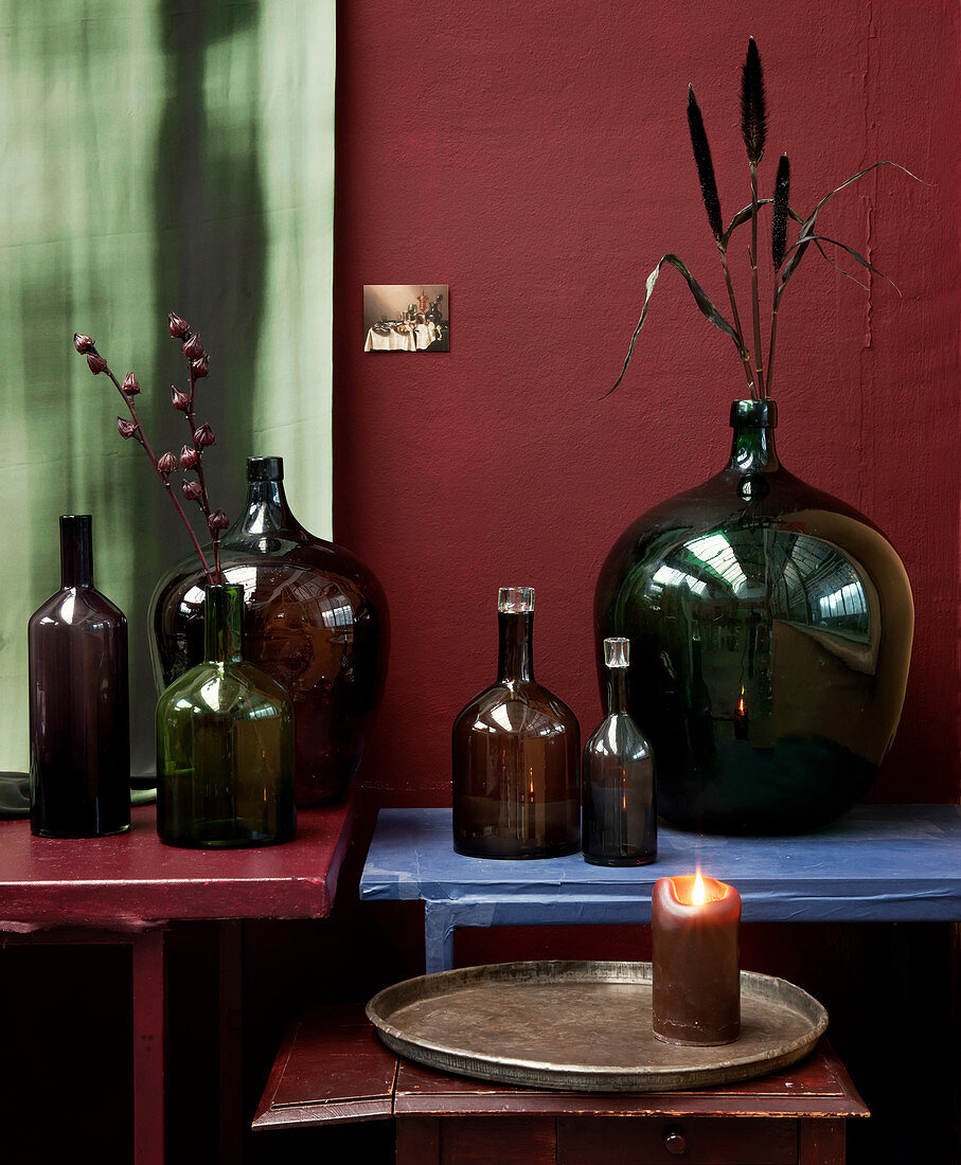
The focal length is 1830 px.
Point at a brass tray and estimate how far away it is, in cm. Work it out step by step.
Position in the image: (584, 1027)
Edges: (367, 1014), (818, 1038)
Size in pixels = sqrt((818 - 367)**2 + (1038 - 1014)**2) = 452 px
Real size ~ 52.2 cm
Distance = focal length * real size / size in pixels = 1830 * 52.2 / 452 = 211.3 cm
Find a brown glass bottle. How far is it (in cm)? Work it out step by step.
Position in the image: (290, 628)
Edges: (248, 461), (356, 768)
Size in pixels = sqrt((356 - 248)**2 + (768 - 461)**2) = 325 px
Real size ~ 44.0 cm
Distance = focal length * real size / size in pixels = 1830 * 44.0 / 325 = 247.8 cm
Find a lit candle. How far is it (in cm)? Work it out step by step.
Position in the image: (695, 960)
Edges: (693, 874), (700, 1044)
Size in pixels = sqrt((700 - 693)**2 + (1044 - 874)**2) = 170 px
Real size ~ 18.7 cm
Distance = focal length * real size / size in pixels = 1830 * 18.7 / 170 = 201.3 cm
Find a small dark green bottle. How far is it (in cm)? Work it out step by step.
Position in the image: (225, 744)
Edges: (223, 585), (225, 848)
Size in pixels = sqrt((225 - 223)**2 + (848 - 585)**2) = 263 px
Real size ~ 32.6 cm
Distance = focal length * real size / size in pixels = 1830 * 32.6 / 263 = 226.8 cm
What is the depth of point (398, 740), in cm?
284.1
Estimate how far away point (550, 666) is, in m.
2.838
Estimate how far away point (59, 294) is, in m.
2.771
